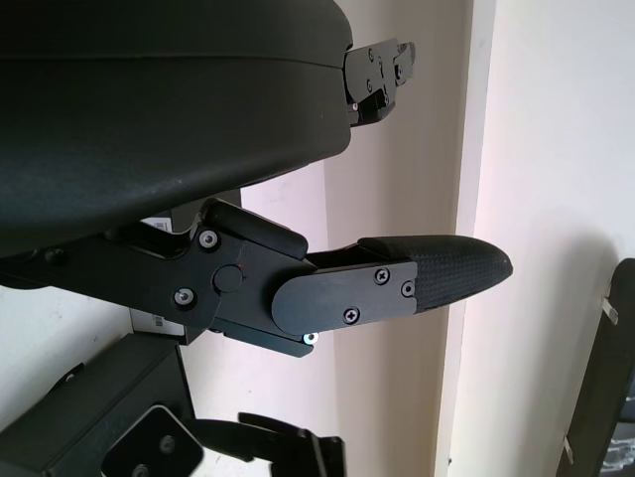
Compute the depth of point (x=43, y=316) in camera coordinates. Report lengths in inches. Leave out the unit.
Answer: 7.1
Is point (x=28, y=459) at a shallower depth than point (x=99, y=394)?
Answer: yes
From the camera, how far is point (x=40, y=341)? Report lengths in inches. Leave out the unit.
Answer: 7.0
